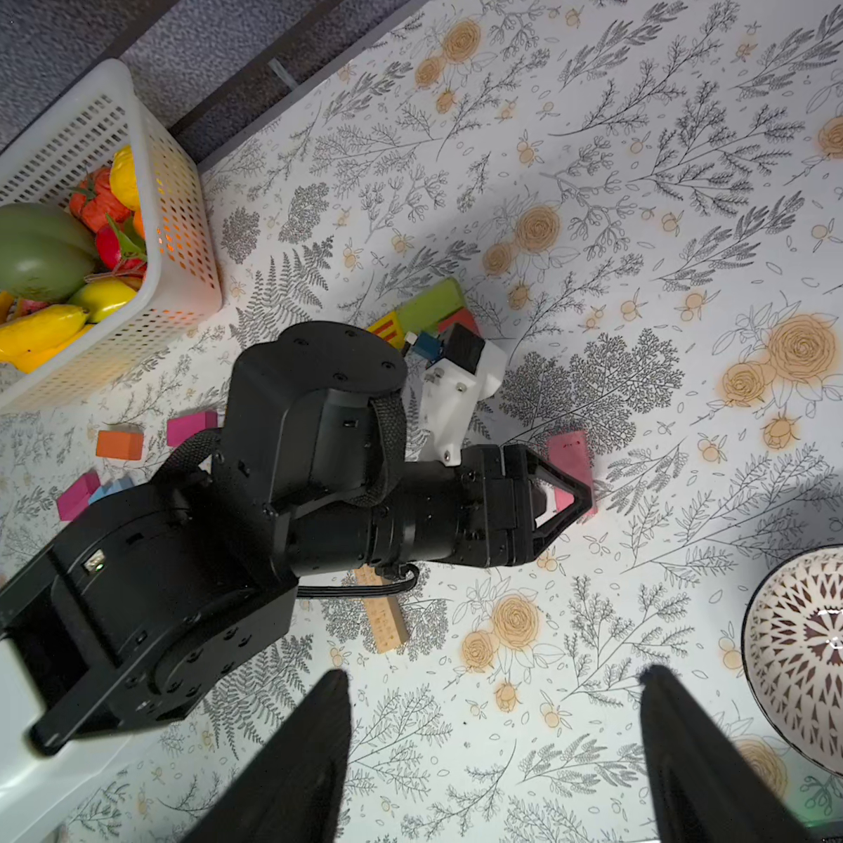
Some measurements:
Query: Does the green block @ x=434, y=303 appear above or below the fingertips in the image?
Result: The green block @ x=434, y=303 appears above the fingertips in the image.
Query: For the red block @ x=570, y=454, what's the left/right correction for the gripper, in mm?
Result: 61 mm to the right, roughly.
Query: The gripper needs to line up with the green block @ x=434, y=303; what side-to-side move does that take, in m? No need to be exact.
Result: Around 0.05 m to the left.
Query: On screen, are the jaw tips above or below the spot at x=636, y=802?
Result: In the image, the jaw tips are above the spot at x=636, y=802.
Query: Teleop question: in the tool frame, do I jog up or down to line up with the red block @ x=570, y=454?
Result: It's down.
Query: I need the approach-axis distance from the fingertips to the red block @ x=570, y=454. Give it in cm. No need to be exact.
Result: Roughly 26 cm ahead of the tips.
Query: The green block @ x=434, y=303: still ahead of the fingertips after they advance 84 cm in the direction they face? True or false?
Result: false
